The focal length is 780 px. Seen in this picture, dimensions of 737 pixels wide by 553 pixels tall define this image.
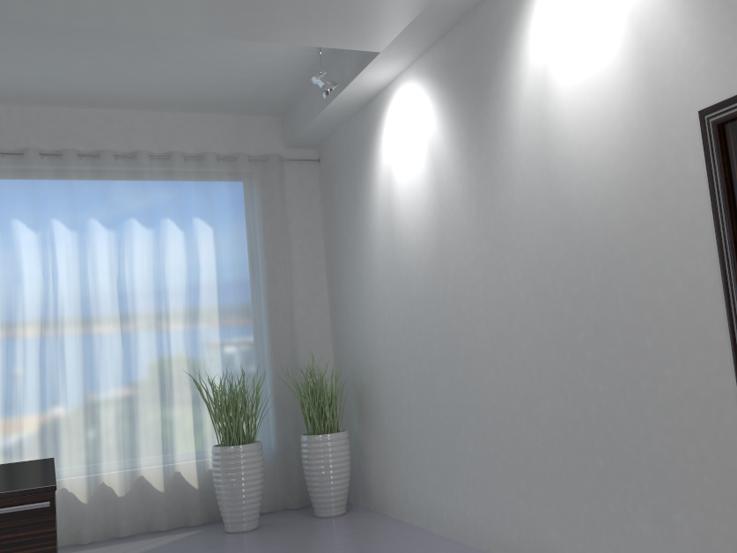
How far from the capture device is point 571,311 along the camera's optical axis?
12.5 ft

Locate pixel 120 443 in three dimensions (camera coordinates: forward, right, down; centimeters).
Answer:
(629, -196, 132)

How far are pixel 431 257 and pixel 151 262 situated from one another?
2597mm

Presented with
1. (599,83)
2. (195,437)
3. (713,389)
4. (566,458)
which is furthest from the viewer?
(195,437)

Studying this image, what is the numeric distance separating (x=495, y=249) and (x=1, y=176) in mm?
4067

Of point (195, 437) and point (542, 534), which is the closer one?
point (542, 534)

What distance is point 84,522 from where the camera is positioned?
20.0ft

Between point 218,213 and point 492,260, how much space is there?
3112 mm

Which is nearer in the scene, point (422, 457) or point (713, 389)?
point (713, 389)

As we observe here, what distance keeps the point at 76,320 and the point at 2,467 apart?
2.49 m

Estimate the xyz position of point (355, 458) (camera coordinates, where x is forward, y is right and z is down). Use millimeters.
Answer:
(6701, -110, 1550)

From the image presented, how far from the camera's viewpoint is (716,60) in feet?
9.57

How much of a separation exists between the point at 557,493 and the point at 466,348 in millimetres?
1127

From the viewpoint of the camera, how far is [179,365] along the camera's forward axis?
21.5 feet

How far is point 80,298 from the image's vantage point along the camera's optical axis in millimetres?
6312

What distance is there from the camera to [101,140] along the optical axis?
6630 mm

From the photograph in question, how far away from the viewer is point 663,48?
10.4 feet

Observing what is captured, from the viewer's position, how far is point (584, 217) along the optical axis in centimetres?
370

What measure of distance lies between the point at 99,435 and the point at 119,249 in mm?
1490

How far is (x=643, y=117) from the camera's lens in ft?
10.8

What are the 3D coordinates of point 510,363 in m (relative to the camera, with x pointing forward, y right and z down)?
(4.37, 0.80, 0.49)

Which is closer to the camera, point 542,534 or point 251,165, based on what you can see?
point 542,534

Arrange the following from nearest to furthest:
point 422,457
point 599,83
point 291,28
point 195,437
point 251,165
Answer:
1. point 599,83
2. point 291,28
3. point 422,457
4. point 195,437
5. point 251,165
